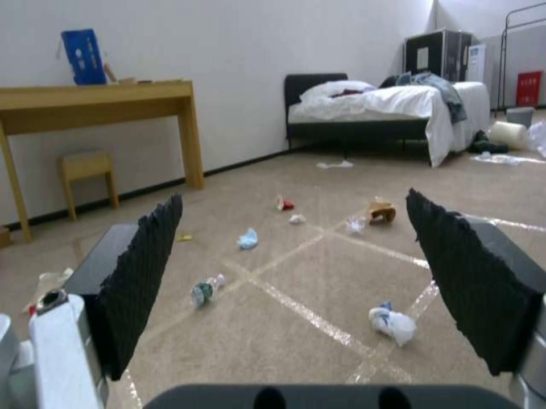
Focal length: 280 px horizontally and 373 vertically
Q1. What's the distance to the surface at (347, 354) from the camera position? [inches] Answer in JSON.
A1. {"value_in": 31.6}

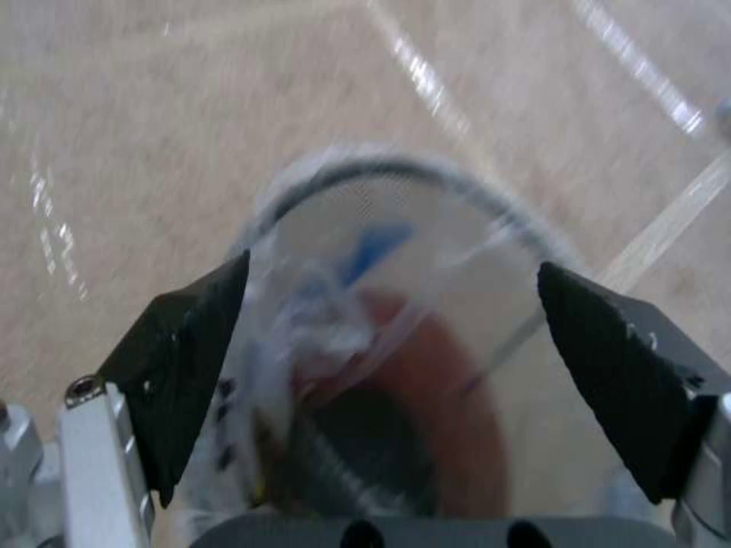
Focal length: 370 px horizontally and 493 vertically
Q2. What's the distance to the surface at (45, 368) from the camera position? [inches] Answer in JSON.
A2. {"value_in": 15.2}

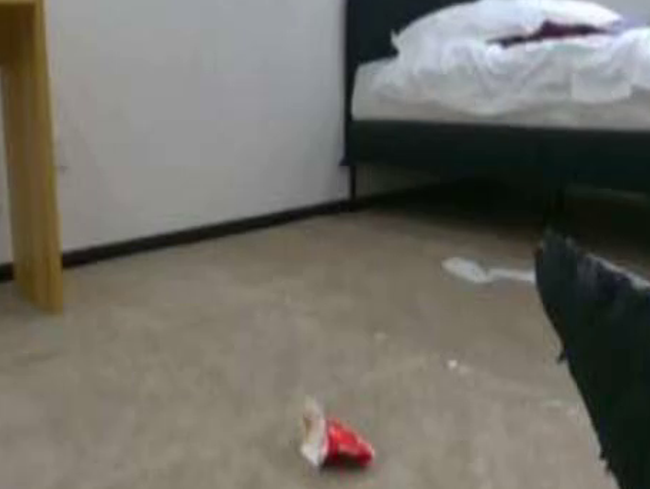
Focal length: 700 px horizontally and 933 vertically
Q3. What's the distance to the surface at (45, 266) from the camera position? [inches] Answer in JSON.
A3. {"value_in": 77.6}

